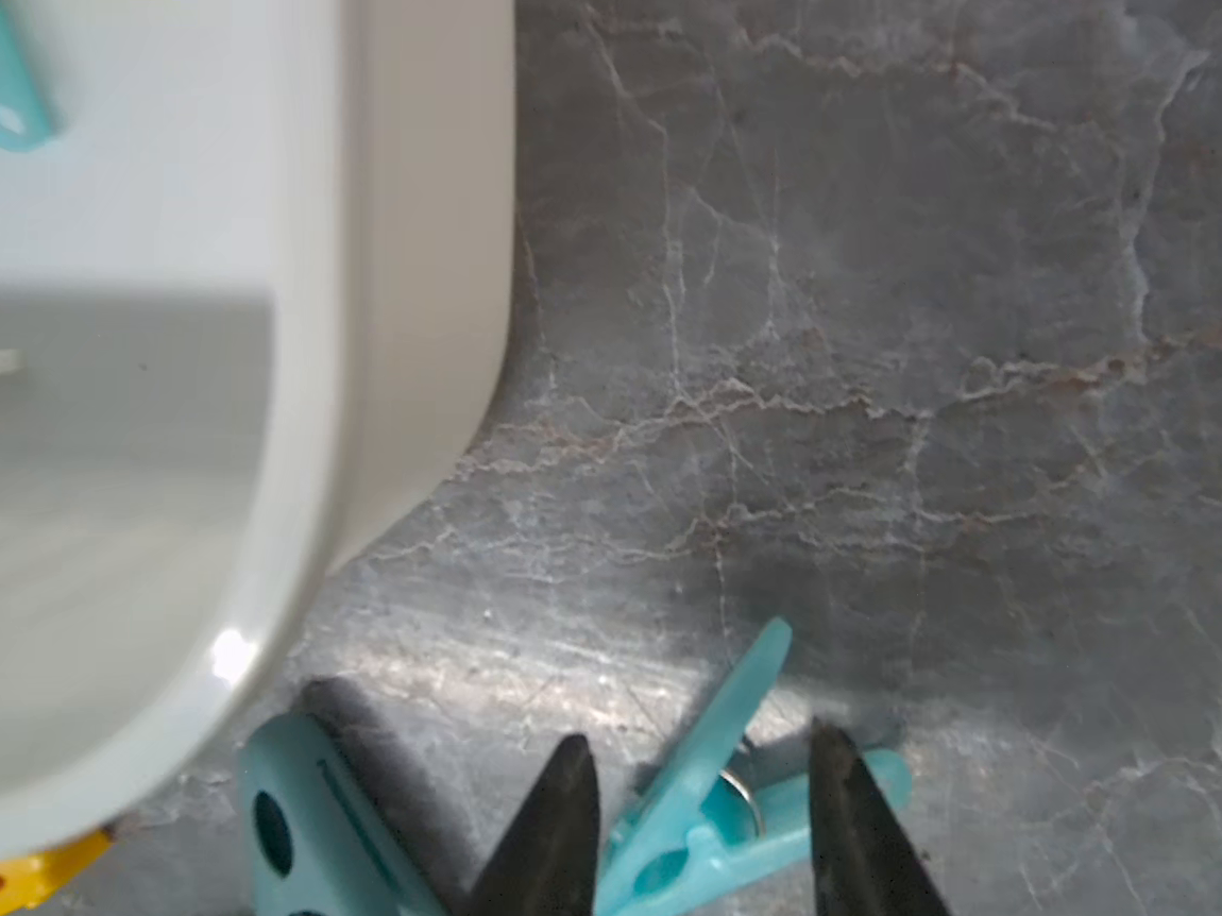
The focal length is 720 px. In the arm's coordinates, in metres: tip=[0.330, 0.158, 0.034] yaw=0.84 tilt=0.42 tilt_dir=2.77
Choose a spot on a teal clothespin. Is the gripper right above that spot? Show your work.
Teal clothespin: at (714, 815)
Spot straight below the gripper: (715, 685)
Error right in the picture ≈ 0.000 m
Error up in the picture ≈ -0.018 m
Picture right, in the arm's axes = (cos(yaw), sin(yaw)) = (cos(0.84), sin(0.84)) = (0.667, 0.745)
Picture up, in the arm's axes = (-sin(yaw), cos(yaw)) = (-0.745, 0.667)
Move = error right * picture right + error up * picture up = 0.000 * (0.667, 0.745) + (-0.018) * (-0.745, 0.667) = (0.013, -0.012) m
New position = tip + move = (0.330, 0.158) + (0.013, -0.012) = (0.343, 0.146) m
Distance to move = sqrt(0.013^2 + (-0.012)^2) = 0.018 m
Lined up (within 0.02 m)? 0.018 < 0.02, so yes
